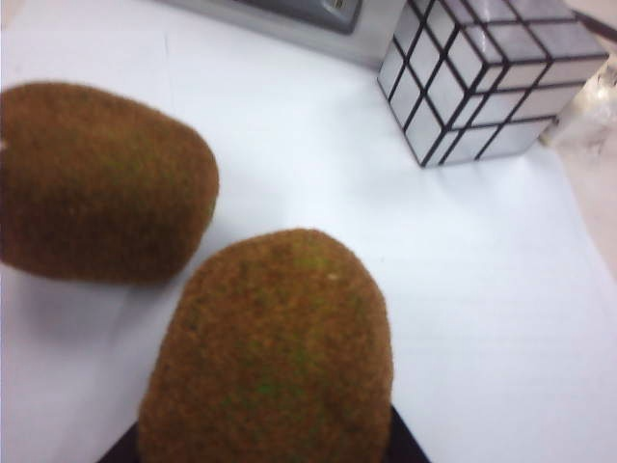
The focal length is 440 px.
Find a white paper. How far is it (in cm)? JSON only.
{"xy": [463, 309], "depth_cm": 16.3}
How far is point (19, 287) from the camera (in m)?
0.139
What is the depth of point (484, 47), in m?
0.152
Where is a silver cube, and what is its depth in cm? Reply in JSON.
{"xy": [487, 81], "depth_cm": 15.4}
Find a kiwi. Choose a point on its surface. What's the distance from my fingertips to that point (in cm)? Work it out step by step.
Where the fingertips would meet: at (273, 400), depth ≈ 9.6 cm
Kiwi: at (271, 358), depth ≈ 7.5 cm
Forward = object depth − fingertip depth = 7.5 − 9.6 = -2.1 cm
Right of the fingertips ≈ 0.2 cm
Down from the fingertips ≈ -1.5 cm
Total distance = √(forward² + right² + down²) = √((-2.1)² + 0.2² + (-1.5)²) = 2.6 cm
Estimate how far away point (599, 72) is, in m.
0.201
